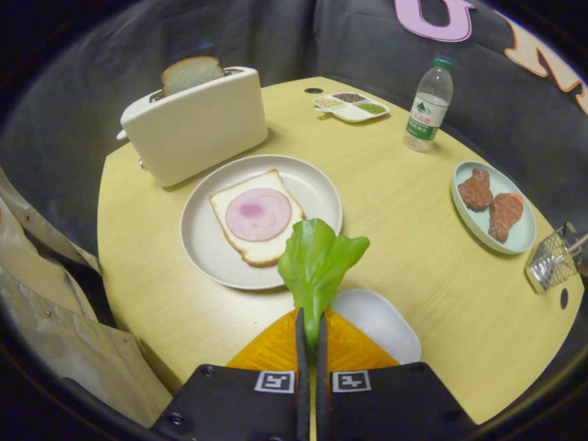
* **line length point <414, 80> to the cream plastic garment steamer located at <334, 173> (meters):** Can't see any cream plastic garment steamer.
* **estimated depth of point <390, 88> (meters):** 0.52
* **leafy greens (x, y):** <316, 262>
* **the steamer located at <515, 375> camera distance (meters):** Not visible.
